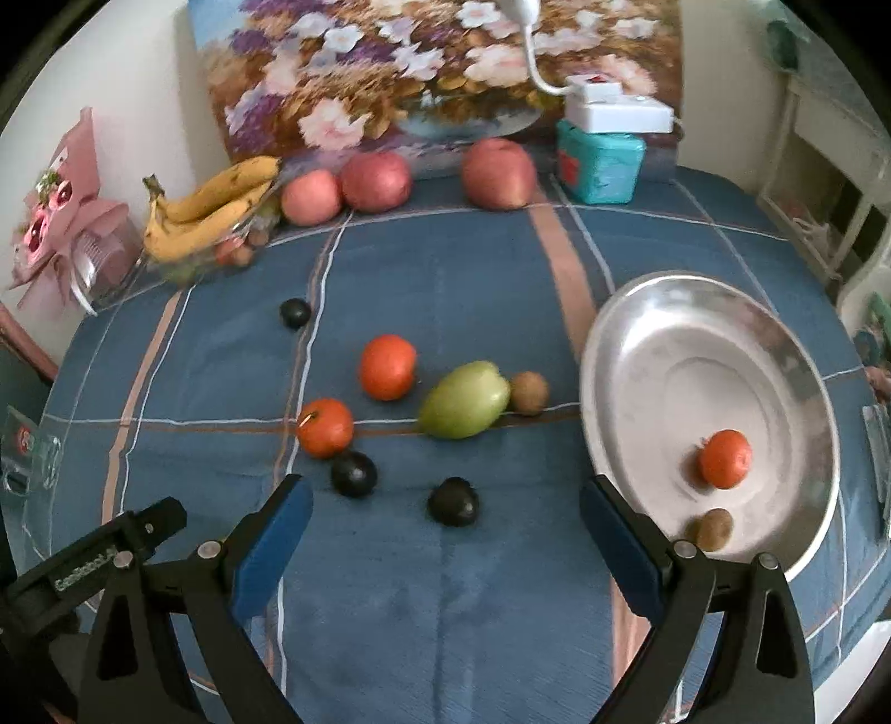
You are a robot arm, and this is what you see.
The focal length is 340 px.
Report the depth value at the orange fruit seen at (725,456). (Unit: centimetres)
14.4 cm
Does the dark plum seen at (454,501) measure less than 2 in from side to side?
yes
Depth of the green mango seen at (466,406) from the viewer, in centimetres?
18.0 cm
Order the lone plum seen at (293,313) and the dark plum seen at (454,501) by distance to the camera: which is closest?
the dark plum
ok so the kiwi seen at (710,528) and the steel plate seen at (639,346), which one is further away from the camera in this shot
the steel plate
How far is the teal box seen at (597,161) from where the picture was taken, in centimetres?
26.1 cm
